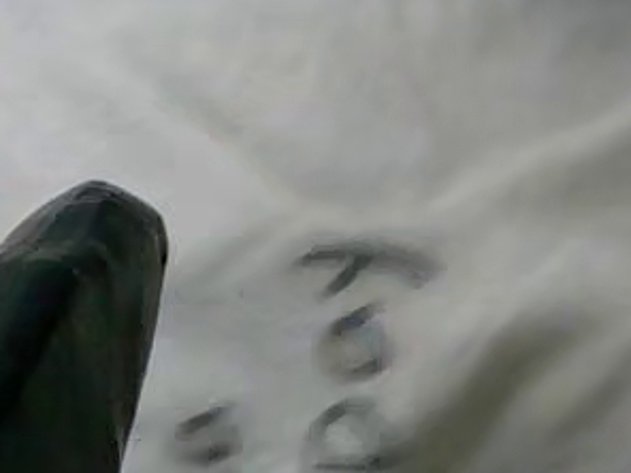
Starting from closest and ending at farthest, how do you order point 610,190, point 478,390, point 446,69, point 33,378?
point 33,378
point 478,390
point 610,190
point 446,69

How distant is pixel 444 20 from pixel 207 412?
5.69 inches

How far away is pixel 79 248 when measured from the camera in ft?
0.269

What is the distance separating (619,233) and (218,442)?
0.120 meters

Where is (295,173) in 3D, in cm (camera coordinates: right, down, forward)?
(-0.5, -1.7, 24.0)

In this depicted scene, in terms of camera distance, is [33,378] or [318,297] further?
[318,297]

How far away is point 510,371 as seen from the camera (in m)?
0.209

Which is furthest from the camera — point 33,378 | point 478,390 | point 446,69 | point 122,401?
point 446,69

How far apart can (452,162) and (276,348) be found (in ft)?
0.233

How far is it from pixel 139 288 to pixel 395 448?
13.8 cm

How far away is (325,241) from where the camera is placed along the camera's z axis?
22.5 centimetres

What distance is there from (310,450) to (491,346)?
0.054 metres

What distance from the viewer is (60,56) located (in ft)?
0.977

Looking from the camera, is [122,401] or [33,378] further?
[122,401]

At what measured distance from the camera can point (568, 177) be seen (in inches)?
9.52

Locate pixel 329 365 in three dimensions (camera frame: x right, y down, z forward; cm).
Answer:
(0.4, 3.2, 22.2)

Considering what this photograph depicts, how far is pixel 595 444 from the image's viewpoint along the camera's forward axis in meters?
0.210

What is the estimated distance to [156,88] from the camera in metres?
0.270

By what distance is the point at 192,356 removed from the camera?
234mm

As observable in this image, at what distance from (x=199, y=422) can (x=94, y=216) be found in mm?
151

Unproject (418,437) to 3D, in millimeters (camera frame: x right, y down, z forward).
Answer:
(26, 50, 216)

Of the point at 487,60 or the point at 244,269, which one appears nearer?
the point at 244,269

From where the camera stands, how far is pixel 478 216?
0.749 feet
